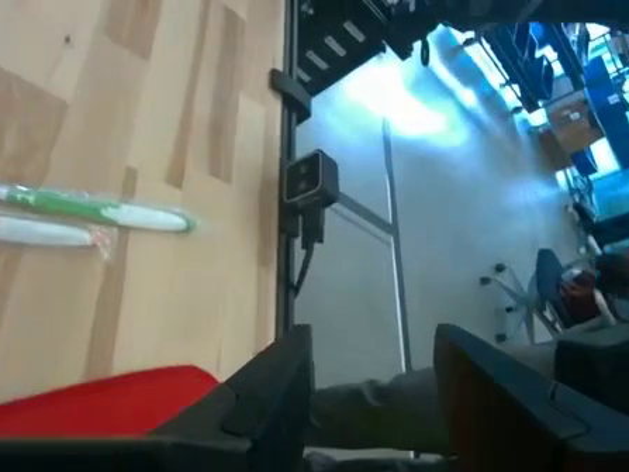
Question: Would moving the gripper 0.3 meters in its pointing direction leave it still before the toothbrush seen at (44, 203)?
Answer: nope

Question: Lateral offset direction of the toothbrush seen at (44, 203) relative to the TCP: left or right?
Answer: left

